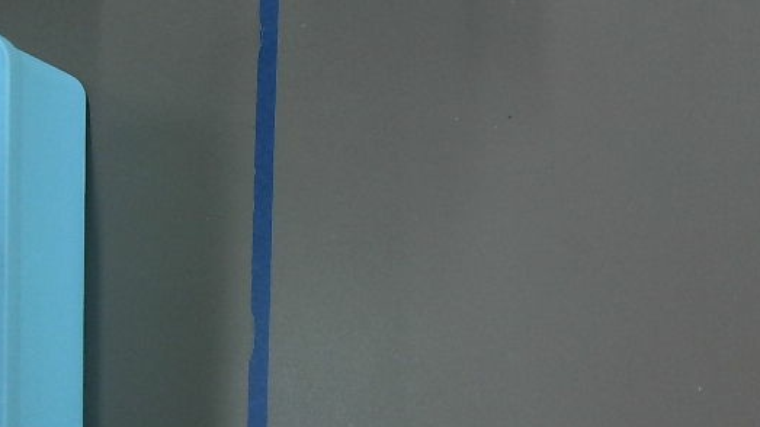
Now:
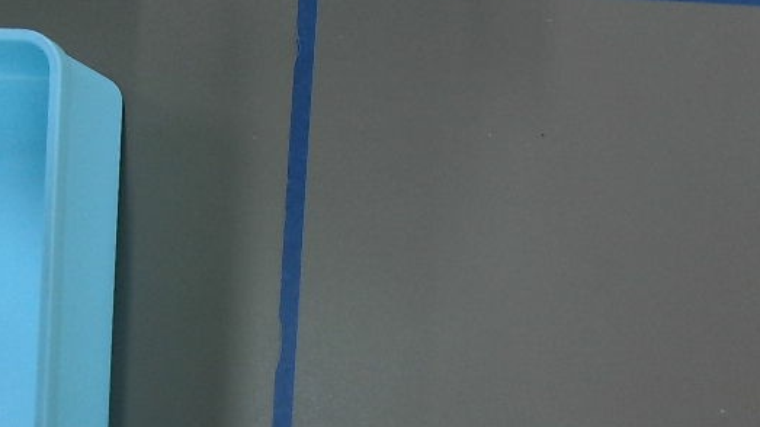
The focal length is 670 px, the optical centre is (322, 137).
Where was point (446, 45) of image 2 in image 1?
[410, 31]
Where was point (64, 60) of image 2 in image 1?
[14, 55]
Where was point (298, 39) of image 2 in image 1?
[261, 30]
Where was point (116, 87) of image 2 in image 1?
[79, 84]
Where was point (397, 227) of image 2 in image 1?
[367, 215]
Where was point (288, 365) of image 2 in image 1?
[262, 357]
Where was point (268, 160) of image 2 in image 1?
[234, 152]
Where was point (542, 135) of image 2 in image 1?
[509, 118]
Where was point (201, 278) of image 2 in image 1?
[171, 272]
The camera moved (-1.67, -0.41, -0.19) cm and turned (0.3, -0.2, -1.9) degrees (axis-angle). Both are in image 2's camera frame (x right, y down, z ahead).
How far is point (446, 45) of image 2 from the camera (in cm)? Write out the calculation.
Match in image 1: (410, 31)
Lens distortion: small
With the camera's turn undone = (410, 31) rotated by (-0.3, 0.2, 1.9) degrees = (416, 38)
Disparity in x = 416 - 446 = -30 px
Pixels from centre = 416 - 322 = 94 px
Depth = (focal length · move right - pixels from centre · move ahead) / disparity = (670 · (-1.67) - 94 · (-0.19)) / (-30) = (-1118.9 - (-17.86)) / (-30) = -1101.04 / (-30) = 36.7 cm
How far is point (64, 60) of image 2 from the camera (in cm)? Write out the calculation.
Match in image 1: (14, 55)
Lens distortion: small
With the camera's turn undone = (14, 55) rotated by (-0.3, 0.2, 1.9) degrees = (20, 49)
Disparity in x = 20 - 64 = -44 px
Pixels from centre = 20 - 322 = -302 px
Depth = (focal length · move right - pixels from centre · move ahead) / disparity = (670 · (-1.67) - (-302) · (-0.19)) / (-44) = (-1118.9 - 57.38) / (-44) = -1176.28 / (-44) = 26.7 cm
